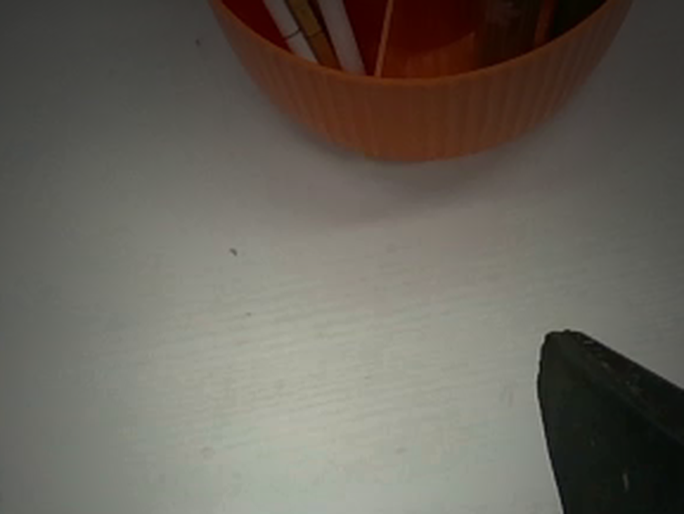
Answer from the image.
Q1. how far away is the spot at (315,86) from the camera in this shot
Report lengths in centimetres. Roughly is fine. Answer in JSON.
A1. {"estimate_cm": 27}

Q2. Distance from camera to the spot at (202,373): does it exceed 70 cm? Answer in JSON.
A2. {"estimate": false}

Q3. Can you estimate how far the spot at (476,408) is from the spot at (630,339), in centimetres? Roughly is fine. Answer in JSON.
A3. {"estimate_cm": 6}

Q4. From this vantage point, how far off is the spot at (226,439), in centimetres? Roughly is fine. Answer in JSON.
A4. {"estimate_cm": 33}

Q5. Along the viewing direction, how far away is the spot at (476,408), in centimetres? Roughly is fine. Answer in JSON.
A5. {"estimate_cm": 32}

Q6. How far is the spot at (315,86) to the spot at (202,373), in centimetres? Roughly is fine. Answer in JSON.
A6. {"estimate_cm": 12}

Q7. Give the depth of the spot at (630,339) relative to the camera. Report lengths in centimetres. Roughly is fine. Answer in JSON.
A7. {"estimate_cm": 32}

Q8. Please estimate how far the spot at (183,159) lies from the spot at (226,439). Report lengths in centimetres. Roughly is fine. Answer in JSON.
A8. {"estimate_cm": 11}

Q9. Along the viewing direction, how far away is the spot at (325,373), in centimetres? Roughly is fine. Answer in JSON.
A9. {"estimate_cm": 33}

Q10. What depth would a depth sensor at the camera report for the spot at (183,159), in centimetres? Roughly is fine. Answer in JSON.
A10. {"estimate_cm": 36}

